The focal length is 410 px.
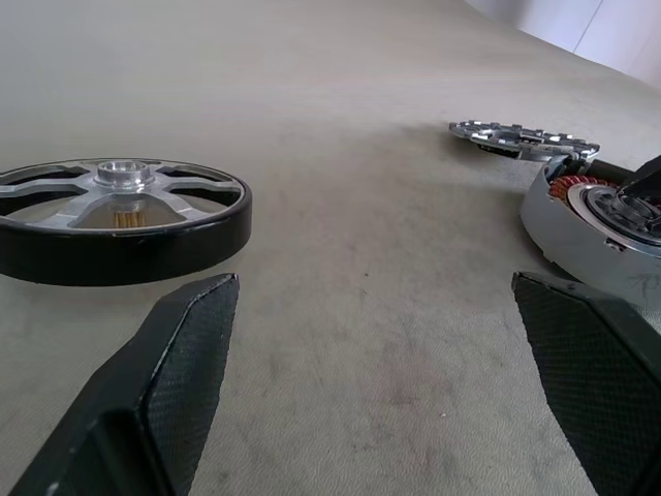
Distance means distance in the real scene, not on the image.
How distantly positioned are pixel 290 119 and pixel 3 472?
224 mm

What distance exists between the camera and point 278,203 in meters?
0.194

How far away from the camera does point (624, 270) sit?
0.548ft

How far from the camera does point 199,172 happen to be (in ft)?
0.538

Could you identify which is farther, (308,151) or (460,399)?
(308,151)

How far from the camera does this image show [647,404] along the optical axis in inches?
2.35

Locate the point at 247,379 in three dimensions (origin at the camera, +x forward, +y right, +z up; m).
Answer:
(0.122, -0.025, -0.039)

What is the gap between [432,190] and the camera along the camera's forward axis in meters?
0.230

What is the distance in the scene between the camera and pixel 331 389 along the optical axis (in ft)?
0.410

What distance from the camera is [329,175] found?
22.2cm

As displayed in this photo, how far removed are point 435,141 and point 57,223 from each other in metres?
0.237

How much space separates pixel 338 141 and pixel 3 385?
20.2cm

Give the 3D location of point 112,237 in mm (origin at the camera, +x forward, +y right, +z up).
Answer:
(105, -57, 3)

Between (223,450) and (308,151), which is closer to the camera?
(223,450)

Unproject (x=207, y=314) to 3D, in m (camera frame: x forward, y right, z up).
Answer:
(0.082, -0.025, -0.013)

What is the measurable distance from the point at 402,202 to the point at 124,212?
0.439 ft

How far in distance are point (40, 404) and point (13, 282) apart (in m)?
0.050

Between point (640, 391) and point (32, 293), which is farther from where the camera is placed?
point (32, 293)

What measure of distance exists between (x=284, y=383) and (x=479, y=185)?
179 mm

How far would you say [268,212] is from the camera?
0.187 metres

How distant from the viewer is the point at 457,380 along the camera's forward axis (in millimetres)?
135

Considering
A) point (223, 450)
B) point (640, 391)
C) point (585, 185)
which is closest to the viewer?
point (640, 391)

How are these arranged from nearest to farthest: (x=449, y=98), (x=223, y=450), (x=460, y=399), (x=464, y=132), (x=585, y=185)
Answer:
(x=223, y=450), (x=460, y=399), (x=585, y=185), (x=464, y=132), (x=449, y=98)
